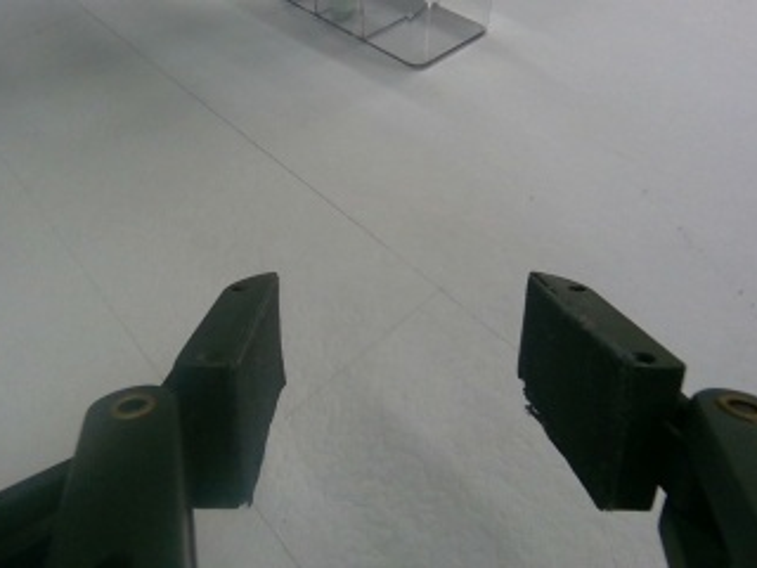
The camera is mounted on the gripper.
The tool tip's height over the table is 6 cm.
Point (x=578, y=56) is 0 cm above the table.
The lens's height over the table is 15 cm.
